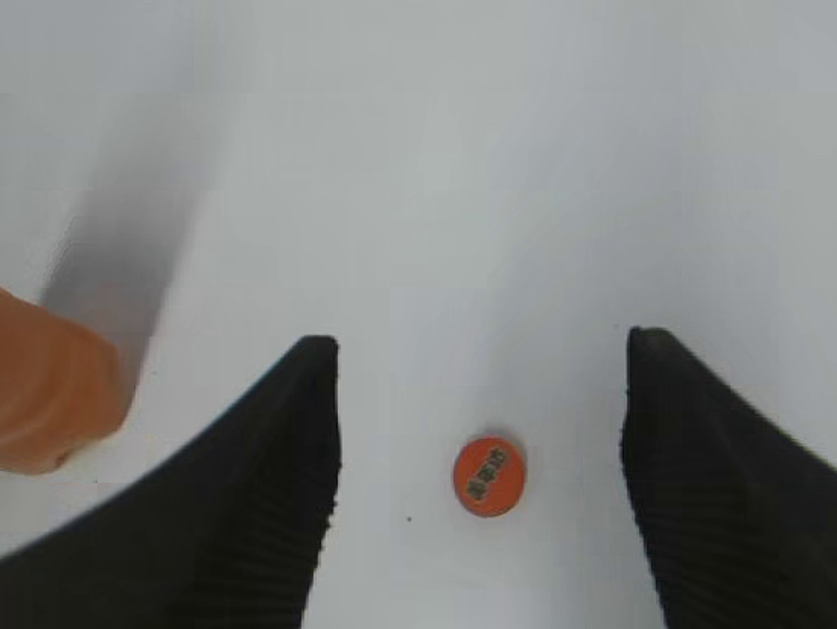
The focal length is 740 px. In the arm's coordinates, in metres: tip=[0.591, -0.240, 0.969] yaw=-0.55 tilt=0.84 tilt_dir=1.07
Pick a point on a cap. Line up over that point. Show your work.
Cap: pixel (487, 474)
Where the gripper would land: (505, 493)
Error right in the image ~ -0.006 m
Error up in the image ~ 0.007 m
Image right, in the arm's axes = (cos(yaw), sin(yaw)) = (cos(-0.55), sin(-0.55)) = (0.853, -0.523)
Image up, in the arm's axes = (-sin(yaw), cos(yaw)) = (0.523, 0.853)
Move = error right * image right + error up * image up = -0.006 * (0.853, -0.523) + 0.007 * (0.523, 0.853) = (-0.001, 0.009) m
Target = tip + move = (0.591, -0.240) + (-0.001, 0.009) = (0.590, -0.231) m
Distance to move = sqrt((-0.001)**2 + 0.009**2) = 0.009 m
Lined up already (within 0.02 m)? 0.009 < 0.02, so yes
